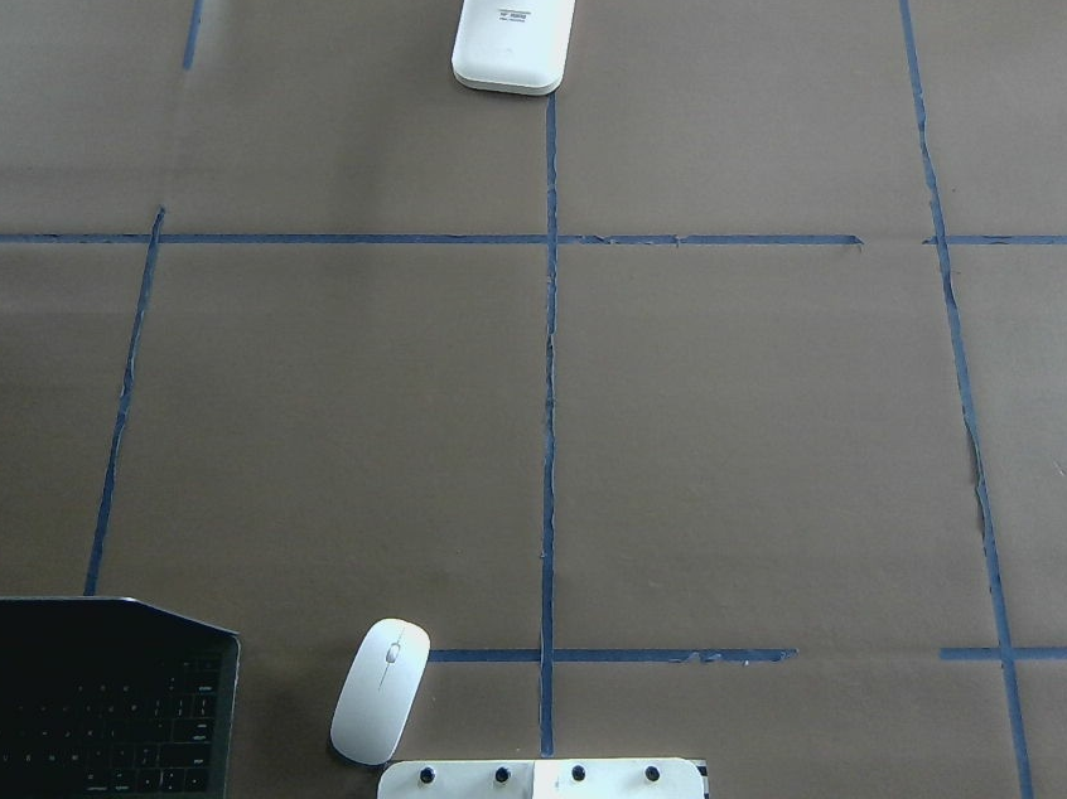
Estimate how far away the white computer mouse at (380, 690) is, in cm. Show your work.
Endpoints: (347, 679), (412, 702)
Physical size ≈ 5.7 cm
Size in the image = √((412 - 347)² + (702 - 679)²) = 69 px
Focal length ≈ 880 px
Depth = focal length · physical size / size in the image = 880 · 5.7 / 69 = 72.7 cm
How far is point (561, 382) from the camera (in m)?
0.846
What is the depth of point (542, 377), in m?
0.846
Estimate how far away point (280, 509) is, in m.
0.797
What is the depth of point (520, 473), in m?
0.814
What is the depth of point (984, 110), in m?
0.959
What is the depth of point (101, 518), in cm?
79.2
